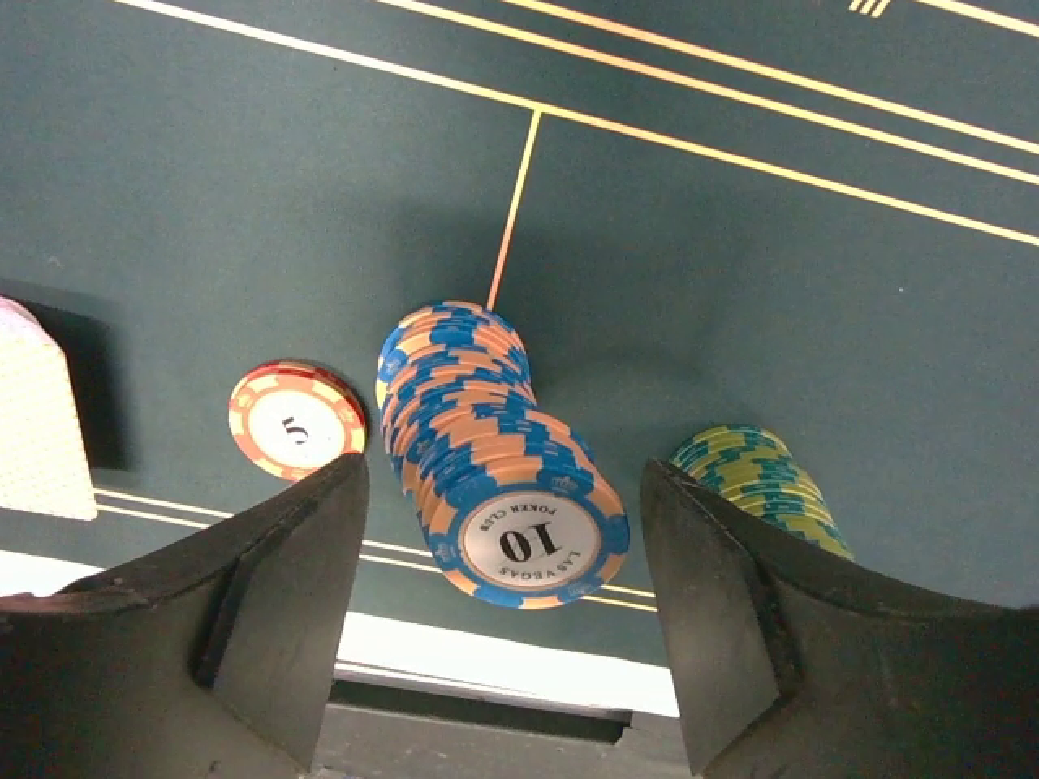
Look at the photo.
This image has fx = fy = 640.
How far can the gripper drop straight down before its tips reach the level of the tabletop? The drop is 0.040 m.
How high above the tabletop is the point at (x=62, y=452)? It's 0.019 m up.
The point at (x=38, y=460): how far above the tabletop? Its height is 0.019 m.
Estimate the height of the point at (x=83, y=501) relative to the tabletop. It's 0.019 m up.
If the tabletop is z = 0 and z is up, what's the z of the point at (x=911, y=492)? It's 0.000 m up.
